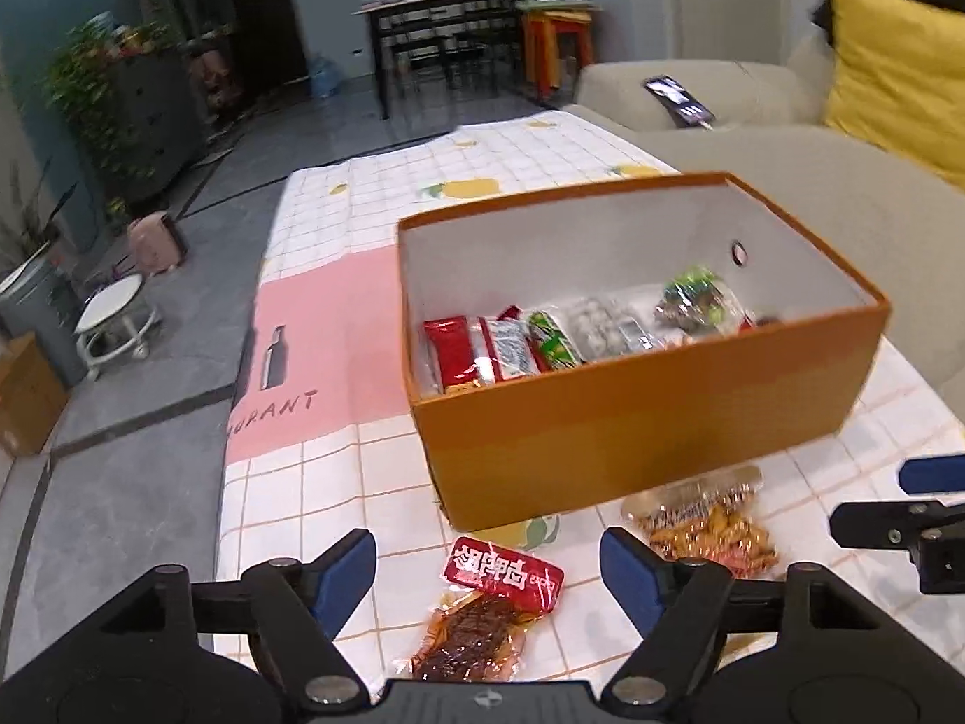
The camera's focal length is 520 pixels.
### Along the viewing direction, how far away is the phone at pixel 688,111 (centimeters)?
84.1 centimeters

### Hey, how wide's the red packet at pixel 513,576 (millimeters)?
27 millimeters

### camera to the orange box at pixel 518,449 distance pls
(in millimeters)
261 millimeters

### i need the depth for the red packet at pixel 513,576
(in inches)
10.8 inches

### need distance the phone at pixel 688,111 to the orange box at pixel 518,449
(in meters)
0.919 meters

